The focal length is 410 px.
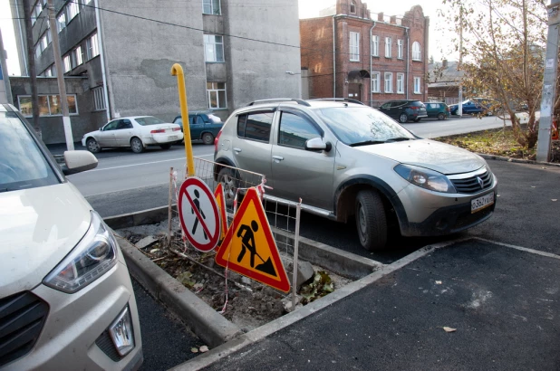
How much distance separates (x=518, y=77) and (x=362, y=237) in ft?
31.4

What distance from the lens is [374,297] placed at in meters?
3.42

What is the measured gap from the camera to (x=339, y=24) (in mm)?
36125

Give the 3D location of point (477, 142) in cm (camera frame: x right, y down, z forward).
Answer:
(667, -145, 1372)

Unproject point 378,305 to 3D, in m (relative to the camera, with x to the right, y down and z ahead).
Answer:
(0.80, 0.97, 3.29)

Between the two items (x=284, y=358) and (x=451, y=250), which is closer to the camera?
(x=284, y=358)

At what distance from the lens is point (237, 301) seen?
3.92 meters

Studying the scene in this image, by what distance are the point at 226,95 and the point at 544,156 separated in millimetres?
22082

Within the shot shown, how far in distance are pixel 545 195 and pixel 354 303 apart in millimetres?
5230

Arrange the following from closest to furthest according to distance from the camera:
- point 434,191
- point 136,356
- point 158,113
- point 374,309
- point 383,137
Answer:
1. point 136,356
2. point 374,309
3. point 434,191
4. point 383,137
5. point 158,113

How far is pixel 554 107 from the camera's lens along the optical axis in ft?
32.7

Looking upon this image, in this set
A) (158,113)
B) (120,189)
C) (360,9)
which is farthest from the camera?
(360,9)

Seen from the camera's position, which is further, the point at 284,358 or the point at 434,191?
the point at 434,191

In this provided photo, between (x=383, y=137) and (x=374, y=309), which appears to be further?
(x=383, y=137)

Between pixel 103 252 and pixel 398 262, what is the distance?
2.82 meters

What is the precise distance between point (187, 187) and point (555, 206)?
5.38m

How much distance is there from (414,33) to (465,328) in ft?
149

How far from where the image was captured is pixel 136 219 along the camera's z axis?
244 inches

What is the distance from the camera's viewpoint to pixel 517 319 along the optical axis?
9.93 ft

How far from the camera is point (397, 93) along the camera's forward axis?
137 ft

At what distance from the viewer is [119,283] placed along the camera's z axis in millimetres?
2258

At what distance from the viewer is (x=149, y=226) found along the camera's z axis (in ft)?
20.5

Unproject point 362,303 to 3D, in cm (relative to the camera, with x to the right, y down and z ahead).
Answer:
(68, 97, 333)
